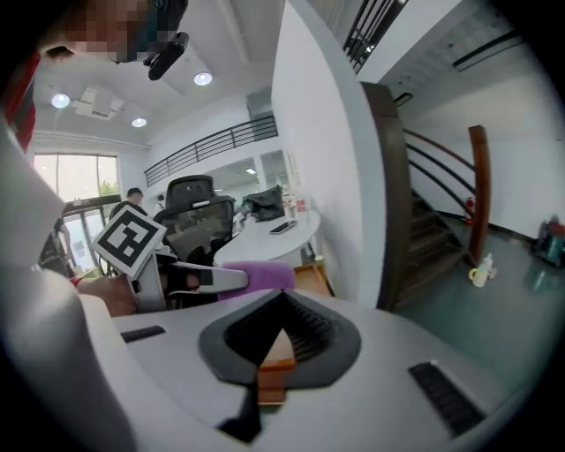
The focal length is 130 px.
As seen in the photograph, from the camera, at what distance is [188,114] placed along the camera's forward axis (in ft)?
11.024

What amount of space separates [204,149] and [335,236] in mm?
4880

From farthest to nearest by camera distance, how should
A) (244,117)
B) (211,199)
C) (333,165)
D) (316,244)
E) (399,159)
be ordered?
(244,117) → (316,244) → (211,199) → (333,165) → (399,159)

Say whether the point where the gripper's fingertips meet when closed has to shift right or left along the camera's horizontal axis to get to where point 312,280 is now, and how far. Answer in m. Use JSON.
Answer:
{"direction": "right", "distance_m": 0.099}

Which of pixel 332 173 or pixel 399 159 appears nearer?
pixel 399 159

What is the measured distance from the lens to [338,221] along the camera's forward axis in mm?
648

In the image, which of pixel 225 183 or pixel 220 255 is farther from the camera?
pixel 225 183

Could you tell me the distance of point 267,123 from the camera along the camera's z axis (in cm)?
362.6

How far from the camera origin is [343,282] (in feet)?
2.277

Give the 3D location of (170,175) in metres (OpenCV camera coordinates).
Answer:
(-4.002, -1.792, 3.844)

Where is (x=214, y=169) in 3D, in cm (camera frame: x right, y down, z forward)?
(-216.8, -181.6, 390.4)

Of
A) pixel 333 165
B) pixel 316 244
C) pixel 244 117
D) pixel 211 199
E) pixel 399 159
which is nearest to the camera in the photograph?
pixel 399 159

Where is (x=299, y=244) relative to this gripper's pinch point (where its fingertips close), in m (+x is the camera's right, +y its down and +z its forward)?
(0.069, 0.013, 0.339)

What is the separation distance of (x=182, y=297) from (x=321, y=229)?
1040mm

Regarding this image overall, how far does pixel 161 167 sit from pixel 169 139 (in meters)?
1.100

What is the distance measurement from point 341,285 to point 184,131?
6003 mm

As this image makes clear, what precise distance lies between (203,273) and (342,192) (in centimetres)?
56.0

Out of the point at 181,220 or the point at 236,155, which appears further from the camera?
the point at 236,155

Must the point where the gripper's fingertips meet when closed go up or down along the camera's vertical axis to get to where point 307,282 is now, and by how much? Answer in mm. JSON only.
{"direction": "down", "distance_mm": 114}

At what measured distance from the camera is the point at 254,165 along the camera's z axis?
4028mm

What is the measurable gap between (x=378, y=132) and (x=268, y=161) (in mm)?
4122

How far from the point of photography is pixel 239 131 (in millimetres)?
3666

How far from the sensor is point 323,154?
0.647 meters

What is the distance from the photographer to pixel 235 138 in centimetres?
372.5

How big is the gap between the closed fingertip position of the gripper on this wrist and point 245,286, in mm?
90

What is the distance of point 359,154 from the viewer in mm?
369

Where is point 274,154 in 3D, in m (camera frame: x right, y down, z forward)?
(-0.236, -2.257, 3.960)
